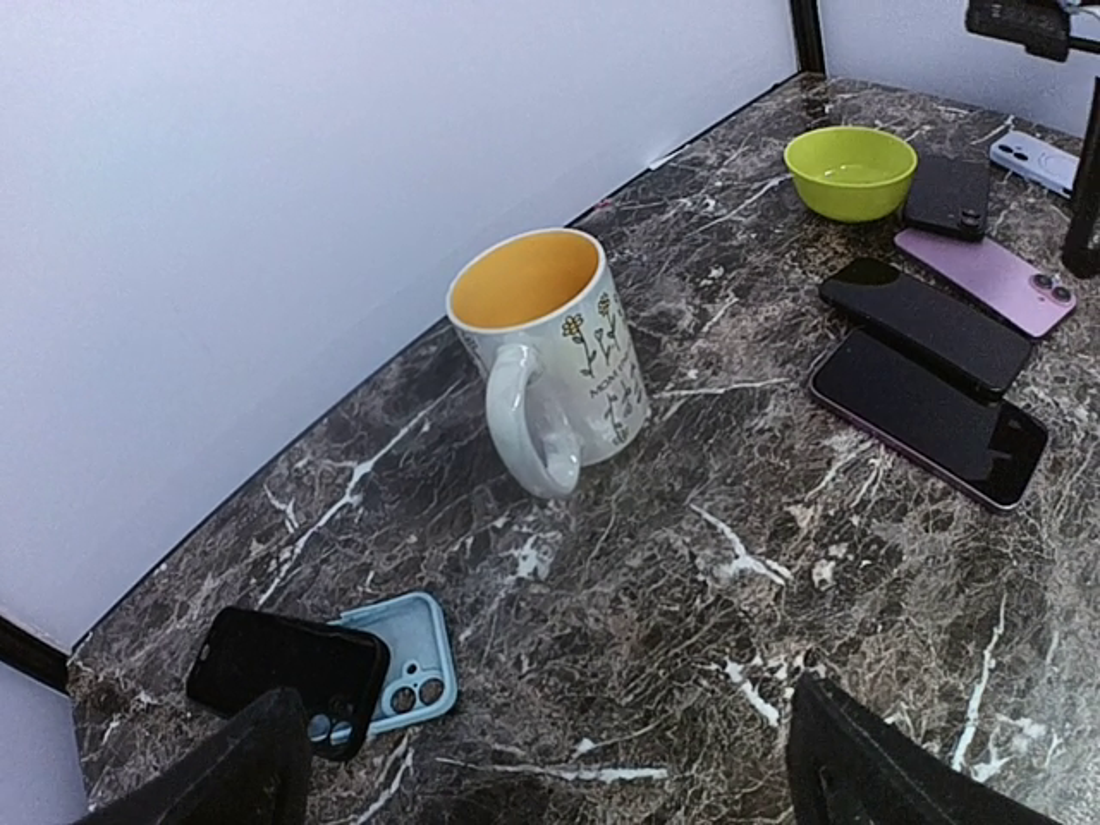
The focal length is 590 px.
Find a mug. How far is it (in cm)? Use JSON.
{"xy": [540, 339], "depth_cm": 27.5}
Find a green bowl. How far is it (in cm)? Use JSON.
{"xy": [872, 164], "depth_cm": 42.9}
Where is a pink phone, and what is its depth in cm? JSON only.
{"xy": [1021, 293], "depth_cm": 31.0}
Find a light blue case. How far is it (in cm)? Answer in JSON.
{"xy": [406, 623], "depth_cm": 32.0}
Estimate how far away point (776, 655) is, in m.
0.246
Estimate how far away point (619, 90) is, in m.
0.547
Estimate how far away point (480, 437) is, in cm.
40.4
